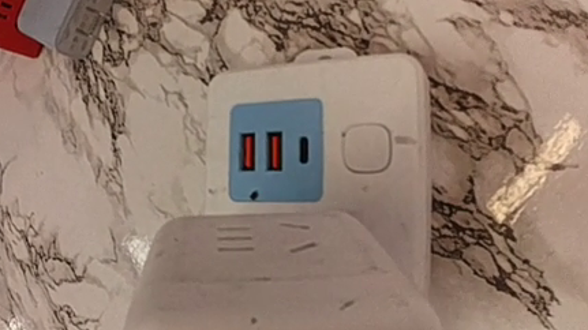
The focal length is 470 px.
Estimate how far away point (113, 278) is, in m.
0.222
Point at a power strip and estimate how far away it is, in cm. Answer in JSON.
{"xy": [321, 132], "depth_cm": 15.1}
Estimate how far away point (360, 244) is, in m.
0.099
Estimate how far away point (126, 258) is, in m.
0.219
